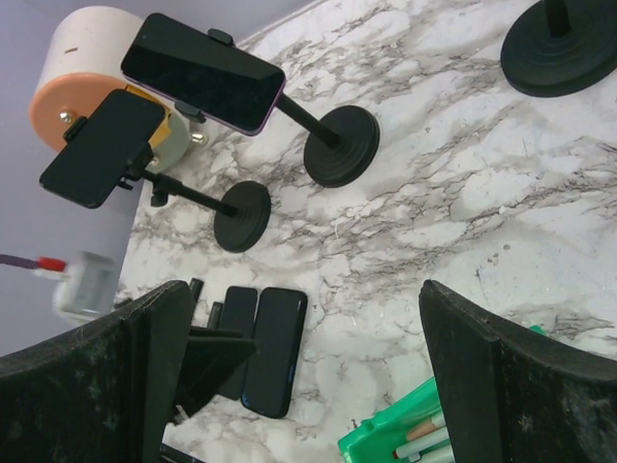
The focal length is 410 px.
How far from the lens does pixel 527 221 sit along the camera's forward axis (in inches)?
14.23

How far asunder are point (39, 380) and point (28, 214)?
84.4cm

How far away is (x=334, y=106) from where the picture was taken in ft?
1.871

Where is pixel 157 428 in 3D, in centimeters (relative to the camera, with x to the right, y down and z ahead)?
(-4.4, 5.7, 11.7)

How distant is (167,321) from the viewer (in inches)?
4.94

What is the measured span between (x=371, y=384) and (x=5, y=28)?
2.915 feet

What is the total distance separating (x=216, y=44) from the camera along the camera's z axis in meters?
0.382

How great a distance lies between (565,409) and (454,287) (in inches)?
13.58

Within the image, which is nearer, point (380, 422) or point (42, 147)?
point (380, 422)

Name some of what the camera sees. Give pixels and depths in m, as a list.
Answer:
- black phone (101, 148): 0.444 m
- pink-edged phone (202, 72): 0.378 m

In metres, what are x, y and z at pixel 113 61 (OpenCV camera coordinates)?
(-0.295, -0.257, 0.618)

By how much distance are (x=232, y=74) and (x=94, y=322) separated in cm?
32.3

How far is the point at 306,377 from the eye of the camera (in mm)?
464

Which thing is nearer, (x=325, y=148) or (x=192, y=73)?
(x=192, y=73)

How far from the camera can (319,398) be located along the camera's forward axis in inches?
17.53

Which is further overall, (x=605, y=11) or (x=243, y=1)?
(x=243, y=1)

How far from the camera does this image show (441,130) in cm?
44.8

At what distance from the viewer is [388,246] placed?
0.448m
